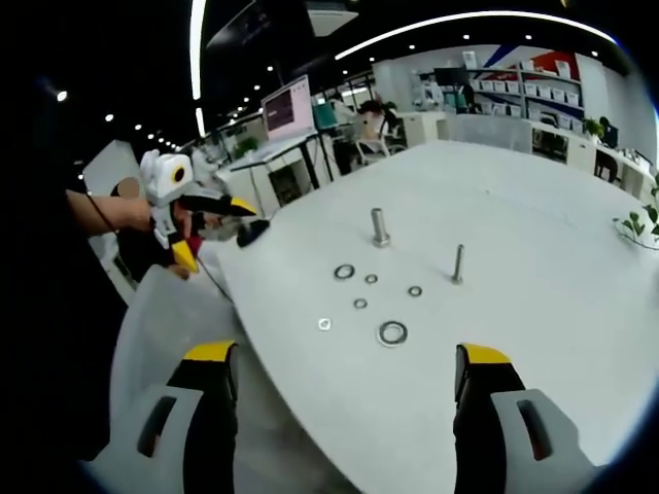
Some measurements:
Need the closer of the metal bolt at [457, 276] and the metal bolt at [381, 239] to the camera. The metal bolt at [457, 276]
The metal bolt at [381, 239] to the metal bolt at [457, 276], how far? 14.7 cm
